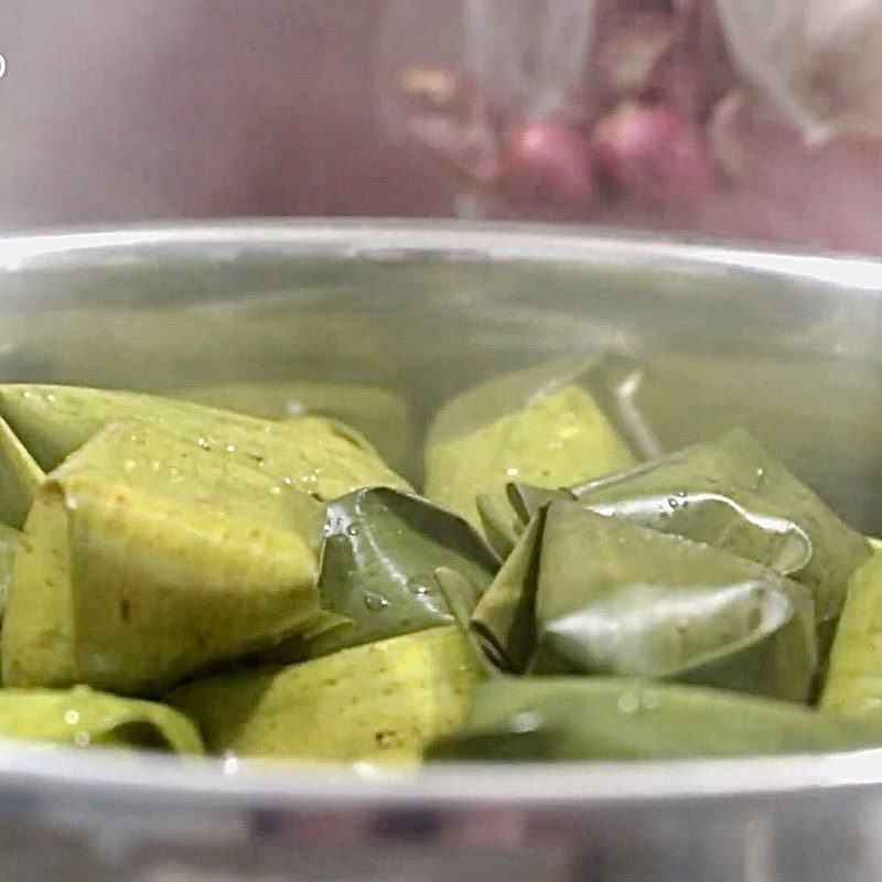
Which one is more in the foreground, the dumpling wrapped in leaf at column 731, row 512 or the wet banana leaf at column 646, row 608? Reply in plain English. The wet banana leaf, it seems.
